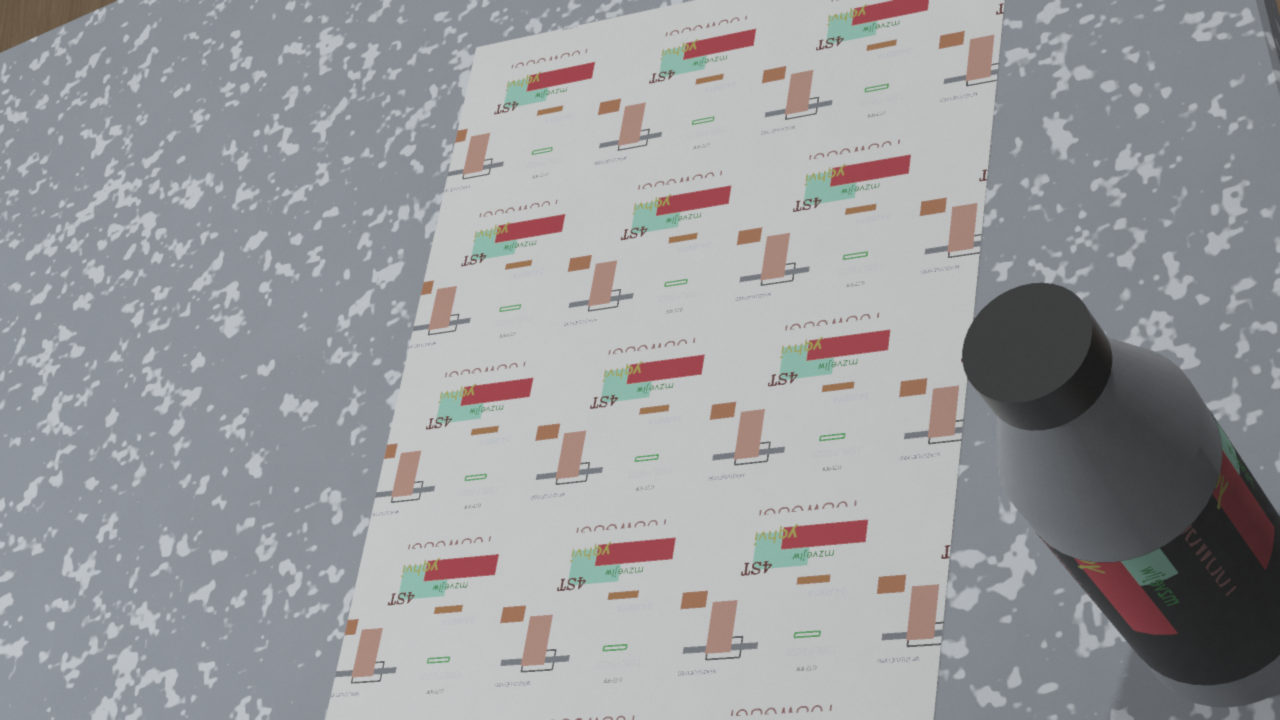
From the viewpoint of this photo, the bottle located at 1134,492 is 21.5 in away.
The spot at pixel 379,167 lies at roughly 35.3 in from the camera.
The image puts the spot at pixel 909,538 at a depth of 27.7 in.
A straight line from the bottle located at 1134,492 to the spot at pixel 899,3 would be 11.9 in long.
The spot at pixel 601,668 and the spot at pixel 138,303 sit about 11.2 in from each other.
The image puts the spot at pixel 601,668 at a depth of 28.9 in.
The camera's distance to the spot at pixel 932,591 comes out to 27.2 in.
